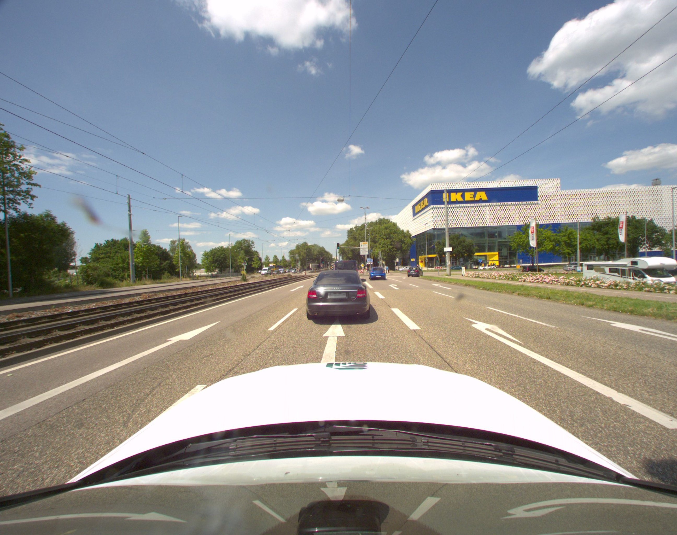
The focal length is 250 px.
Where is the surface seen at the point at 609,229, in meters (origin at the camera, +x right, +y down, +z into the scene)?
(81.35, -10.99, 77.41)

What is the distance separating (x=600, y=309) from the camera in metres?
8.29

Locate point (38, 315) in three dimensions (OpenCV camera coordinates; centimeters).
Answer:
(-1244, 198, 1035)

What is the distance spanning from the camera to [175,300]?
45.4ft

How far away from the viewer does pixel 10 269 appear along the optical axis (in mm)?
20400

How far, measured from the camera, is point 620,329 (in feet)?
18.8

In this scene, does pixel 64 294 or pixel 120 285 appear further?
pixel 120 285

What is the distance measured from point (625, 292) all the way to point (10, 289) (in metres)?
40.0

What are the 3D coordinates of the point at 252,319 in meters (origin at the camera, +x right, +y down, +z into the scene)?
(-2.68, 1.57, 7.50)

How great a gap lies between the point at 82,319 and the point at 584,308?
17.0m

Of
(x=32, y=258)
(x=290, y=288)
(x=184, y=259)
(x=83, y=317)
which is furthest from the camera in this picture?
(x=184, y=259)

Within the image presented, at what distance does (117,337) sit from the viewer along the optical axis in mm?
5826

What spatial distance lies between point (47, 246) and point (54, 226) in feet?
7.94

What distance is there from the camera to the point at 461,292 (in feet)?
45.1

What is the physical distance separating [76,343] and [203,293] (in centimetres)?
1321

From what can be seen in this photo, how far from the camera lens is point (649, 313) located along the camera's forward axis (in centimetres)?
707

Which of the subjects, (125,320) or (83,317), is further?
(83,317)

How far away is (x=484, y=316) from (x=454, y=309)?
132 centimetres

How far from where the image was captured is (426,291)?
14932mm

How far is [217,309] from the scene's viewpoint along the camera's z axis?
960 cm

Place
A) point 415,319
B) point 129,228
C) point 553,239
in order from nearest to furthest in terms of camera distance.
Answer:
1. point 415,319
2. point 129,228
3. point 553,239

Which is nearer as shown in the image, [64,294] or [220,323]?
[220,323]

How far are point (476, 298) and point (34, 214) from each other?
1468 inches
